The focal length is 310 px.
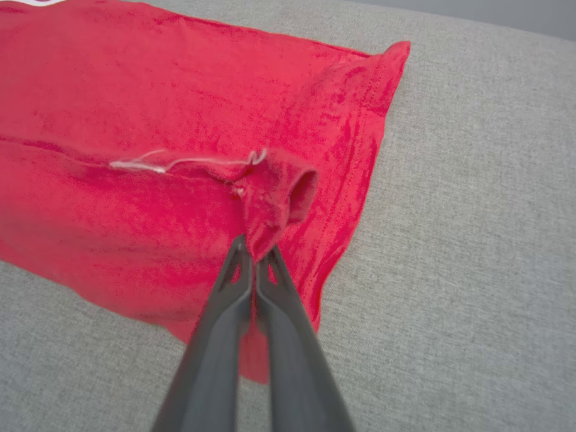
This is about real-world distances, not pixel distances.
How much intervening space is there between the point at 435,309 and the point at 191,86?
20.9 cm

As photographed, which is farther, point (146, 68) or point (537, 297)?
point (146, 68)

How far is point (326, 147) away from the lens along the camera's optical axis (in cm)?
19.8

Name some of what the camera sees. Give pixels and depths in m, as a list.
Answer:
- garment (92, 115): 0.201 m

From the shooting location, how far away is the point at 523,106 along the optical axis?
24.0 cm

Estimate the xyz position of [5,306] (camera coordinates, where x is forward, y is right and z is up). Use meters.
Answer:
(0.148, -0.157, -0.051)

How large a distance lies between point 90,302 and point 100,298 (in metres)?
0.010

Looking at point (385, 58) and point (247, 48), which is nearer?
point (385, 58)

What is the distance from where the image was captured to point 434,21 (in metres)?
0.294

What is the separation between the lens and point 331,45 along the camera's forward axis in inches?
9.65

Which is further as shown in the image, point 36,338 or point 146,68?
point 146,68

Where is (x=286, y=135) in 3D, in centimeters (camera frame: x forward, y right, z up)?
(20.2, -0.1, 5.2)

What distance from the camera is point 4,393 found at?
0.441ft

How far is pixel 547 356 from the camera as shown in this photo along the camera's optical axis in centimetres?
16.1

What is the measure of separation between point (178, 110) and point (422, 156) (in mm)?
164

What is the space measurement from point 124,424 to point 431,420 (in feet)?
0.463

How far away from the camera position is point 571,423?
0.489 ft

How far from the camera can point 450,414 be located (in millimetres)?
147
